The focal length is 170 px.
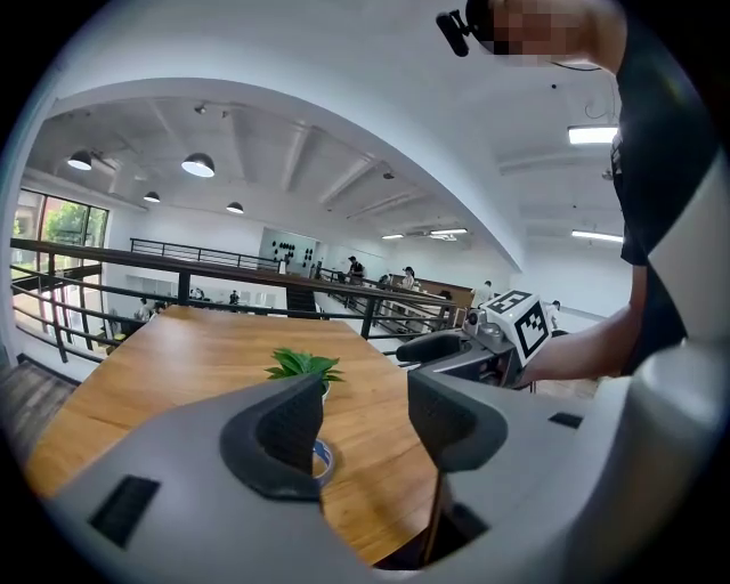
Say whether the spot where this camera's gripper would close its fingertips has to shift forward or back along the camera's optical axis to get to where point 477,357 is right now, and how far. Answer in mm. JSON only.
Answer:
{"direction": "forward", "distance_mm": 60}

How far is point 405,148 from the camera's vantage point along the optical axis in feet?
3.91

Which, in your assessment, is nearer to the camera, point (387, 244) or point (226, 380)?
point (226, 380)

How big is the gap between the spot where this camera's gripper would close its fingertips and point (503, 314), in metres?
0.18

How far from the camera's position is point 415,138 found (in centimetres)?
123.4

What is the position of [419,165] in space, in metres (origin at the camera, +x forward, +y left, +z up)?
(1.287, -0.471, 1.091)

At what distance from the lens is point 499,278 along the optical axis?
419.5 cm

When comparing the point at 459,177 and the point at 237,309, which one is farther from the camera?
the point at 459,177

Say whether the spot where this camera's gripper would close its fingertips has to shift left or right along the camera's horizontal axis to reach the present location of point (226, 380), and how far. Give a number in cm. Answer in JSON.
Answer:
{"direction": "left", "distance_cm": 37.6}

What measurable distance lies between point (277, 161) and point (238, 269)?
434.6 centimetres

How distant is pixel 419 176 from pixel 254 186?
5640 mm

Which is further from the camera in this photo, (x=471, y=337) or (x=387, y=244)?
(x=387, y=244)

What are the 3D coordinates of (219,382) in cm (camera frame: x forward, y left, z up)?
(33.2, 37.8, -24.1)

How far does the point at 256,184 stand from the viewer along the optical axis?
4524mm

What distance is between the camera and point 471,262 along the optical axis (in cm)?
489.8

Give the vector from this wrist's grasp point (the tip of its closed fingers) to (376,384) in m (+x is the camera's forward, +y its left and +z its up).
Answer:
(0.420, -0.030, -0.266)

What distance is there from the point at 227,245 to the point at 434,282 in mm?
7207

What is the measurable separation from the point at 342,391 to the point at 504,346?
17.31 inches

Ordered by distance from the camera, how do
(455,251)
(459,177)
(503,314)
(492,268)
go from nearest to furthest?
(503,314), (459,177), (492,268), (455,251)

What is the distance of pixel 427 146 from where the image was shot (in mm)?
1320

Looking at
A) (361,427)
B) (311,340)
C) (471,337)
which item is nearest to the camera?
(471,337)

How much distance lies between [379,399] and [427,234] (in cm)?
546.4

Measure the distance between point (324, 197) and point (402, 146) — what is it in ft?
15.64

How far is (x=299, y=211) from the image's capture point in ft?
17.62

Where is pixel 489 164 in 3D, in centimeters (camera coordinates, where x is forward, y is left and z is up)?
(202.6, -198.5, 200.0)

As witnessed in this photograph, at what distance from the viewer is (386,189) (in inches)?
165.42

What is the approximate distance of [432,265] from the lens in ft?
19.15
